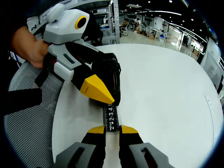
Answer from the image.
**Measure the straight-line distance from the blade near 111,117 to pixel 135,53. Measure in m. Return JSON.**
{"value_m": 0.290}

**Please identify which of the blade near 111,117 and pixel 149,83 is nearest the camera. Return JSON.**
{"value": "blade near 111,117"}

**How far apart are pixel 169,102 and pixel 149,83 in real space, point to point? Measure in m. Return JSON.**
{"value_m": 0.077}

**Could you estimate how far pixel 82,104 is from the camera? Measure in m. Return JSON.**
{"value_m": 0.162}

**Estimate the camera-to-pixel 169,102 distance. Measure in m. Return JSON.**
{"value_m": 0.144}

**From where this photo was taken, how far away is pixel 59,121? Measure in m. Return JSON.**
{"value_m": 0.133}

